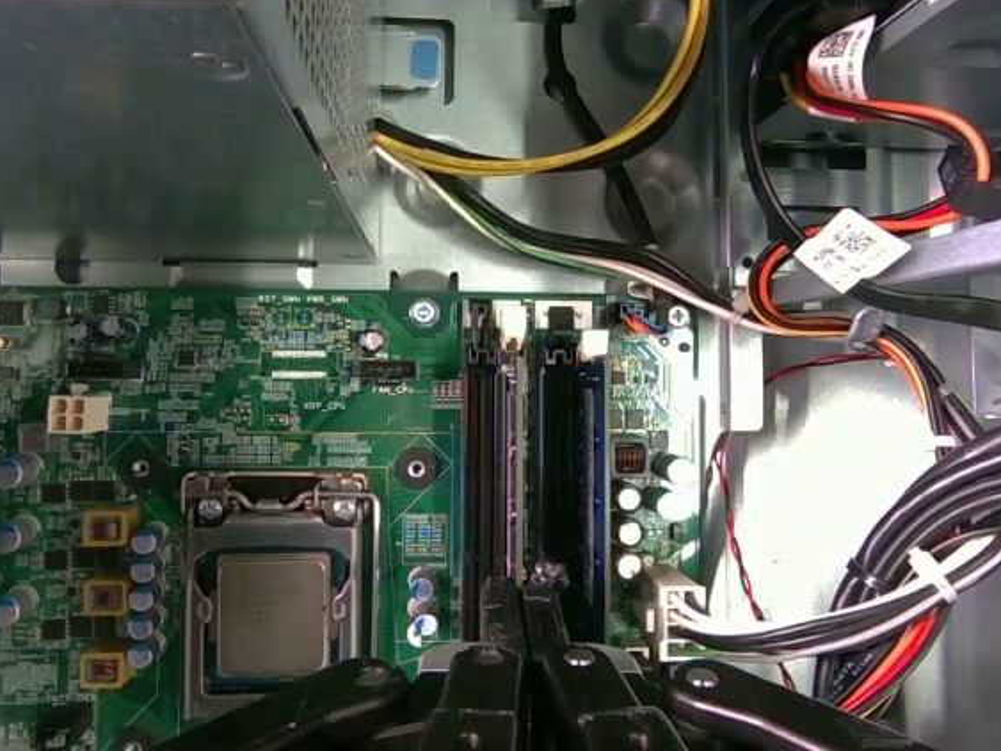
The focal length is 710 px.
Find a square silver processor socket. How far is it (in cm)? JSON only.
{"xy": [271, 598], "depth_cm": 18.7}
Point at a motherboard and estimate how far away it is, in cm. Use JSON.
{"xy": [191, 497], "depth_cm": 18.9}
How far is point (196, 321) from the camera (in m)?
0.195
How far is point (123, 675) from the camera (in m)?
0.185
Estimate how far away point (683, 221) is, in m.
0.214
